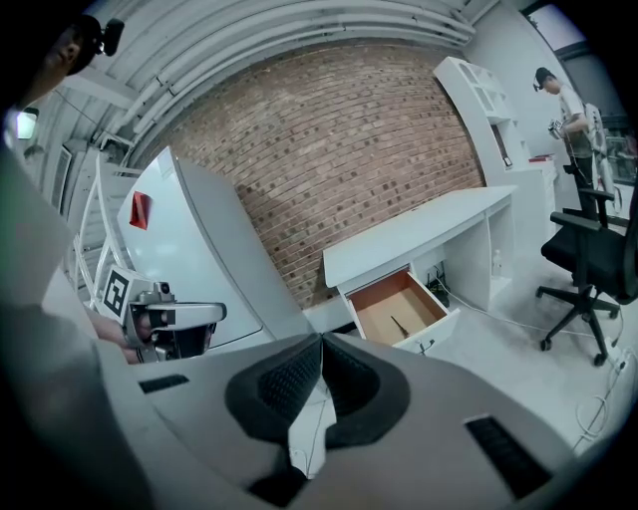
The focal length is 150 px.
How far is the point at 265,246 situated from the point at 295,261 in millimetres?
255

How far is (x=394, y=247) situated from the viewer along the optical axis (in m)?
0.574

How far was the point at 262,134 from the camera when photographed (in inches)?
35.25

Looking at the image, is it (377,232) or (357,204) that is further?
(357,204)

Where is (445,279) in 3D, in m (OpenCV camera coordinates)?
(1.073, 0.183, 1.074)

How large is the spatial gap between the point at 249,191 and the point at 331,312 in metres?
1.155

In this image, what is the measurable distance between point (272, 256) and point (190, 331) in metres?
0.963

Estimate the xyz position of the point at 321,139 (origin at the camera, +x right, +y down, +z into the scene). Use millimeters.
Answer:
(8, -859, 929)

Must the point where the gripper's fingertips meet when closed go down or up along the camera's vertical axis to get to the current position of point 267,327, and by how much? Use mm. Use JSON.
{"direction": "down", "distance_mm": 259}

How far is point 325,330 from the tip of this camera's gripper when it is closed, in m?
1.314

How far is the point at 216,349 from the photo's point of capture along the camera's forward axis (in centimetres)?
56.1

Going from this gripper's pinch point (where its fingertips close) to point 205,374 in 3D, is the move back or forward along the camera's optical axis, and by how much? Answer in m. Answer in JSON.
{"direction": "back", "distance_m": 0.063}

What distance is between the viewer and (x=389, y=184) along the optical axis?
1.021 meters

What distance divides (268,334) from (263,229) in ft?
2.454

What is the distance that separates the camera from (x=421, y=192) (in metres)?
1.039

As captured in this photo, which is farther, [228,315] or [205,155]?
[205,155]

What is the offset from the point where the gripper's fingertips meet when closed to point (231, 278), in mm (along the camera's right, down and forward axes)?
(-342, 27, 435)

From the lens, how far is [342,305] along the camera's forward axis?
3.978 ft

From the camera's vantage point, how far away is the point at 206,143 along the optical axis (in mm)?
869

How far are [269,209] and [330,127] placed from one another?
76.4cm

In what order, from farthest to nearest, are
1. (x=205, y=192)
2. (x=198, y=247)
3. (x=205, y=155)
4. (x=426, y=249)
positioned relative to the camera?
(x=205, y=155)
(x=205, y=192)
(x=426, y=249)
(x=198, y=247)

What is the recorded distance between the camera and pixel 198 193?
1.713 feet

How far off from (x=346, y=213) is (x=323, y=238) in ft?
0.817

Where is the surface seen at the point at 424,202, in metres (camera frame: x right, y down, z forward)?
(0.856, -0.459, 1.059)

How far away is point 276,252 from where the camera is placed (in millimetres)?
1117

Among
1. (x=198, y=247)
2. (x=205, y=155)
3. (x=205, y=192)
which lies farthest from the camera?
(x=205, y=155)
